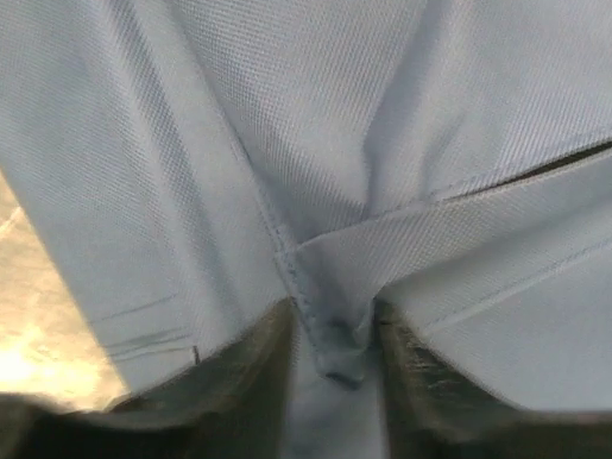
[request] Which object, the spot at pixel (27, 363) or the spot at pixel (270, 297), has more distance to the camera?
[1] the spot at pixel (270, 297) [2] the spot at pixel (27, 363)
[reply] 2
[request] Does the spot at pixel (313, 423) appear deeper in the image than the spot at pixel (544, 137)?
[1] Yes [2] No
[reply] 1
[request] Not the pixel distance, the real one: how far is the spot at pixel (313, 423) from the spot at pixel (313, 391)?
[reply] 1.3 cm.
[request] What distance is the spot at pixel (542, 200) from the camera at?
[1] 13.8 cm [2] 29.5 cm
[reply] 1
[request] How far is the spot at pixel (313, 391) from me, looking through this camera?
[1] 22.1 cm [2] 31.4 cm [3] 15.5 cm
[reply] 3
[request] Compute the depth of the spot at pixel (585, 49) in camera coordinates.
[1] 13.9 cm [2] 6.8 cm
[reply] 1
